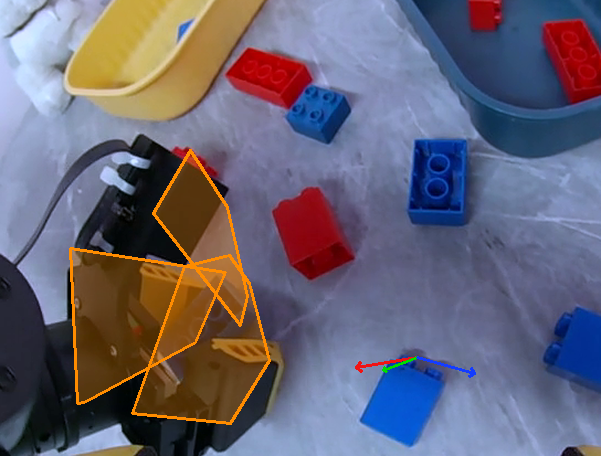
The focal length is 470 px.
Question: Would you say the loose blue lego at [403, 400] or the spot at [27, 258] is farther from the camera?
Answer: the spot at [27, 258]

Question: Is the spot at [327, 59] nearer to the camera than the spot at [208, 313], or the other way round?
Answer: the spot at [208, 313]

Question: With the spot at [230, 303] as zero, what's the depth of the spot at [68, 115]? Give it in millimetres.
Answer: 193 millimetres

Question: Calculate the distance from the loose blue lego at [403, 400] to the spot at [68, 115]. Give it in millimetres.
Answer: 462 millimetres

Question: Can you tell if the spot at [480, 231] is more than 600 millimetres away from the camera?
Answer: nope

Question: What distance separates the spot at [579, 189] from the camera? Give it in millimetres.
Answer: 244 millimetres

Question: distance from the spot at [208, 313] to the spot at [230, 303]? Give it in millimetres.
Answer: 15 millimetres

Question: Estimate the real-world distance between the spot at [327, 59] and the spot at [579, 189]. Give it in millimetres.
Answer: 213 millimetres

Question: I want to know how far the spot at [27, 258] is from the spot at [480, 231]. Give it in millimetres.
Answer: 416 millimetres

